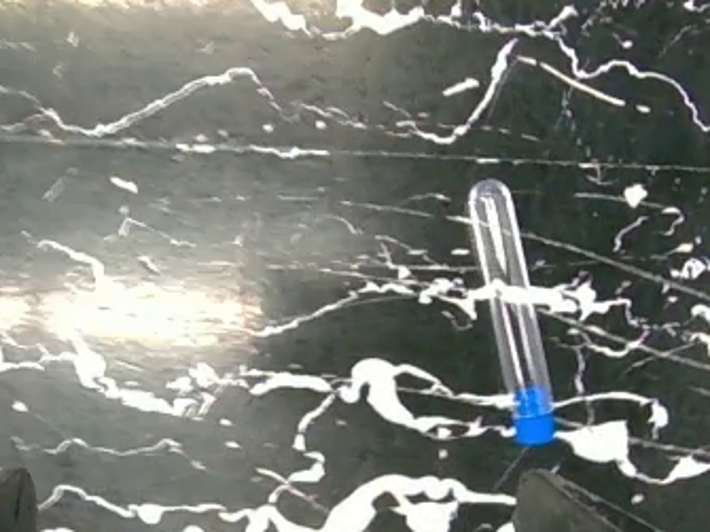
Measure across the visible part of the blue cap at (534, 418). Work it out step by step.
Physical size ≈ 1.9 cm
Opposite edges: (534, 386), (534, 444)
Size in the image = 444 − 386 = 58 px
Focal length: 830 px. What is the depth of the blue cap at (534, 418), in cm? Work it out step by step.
Depth = focal length × physical size / size in the image = 830 × 1.9 / 58 = 27.2 cm
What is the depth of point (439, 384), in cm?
27.7
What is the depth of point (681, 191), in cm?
26.1
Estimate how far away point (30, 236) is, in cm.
28.6
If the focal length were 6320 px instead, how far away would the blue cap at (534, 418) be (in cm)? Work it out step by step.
Depth = focal length × physical size / size in the image = 6320 × 1.9 / 58 = 207.0 cm
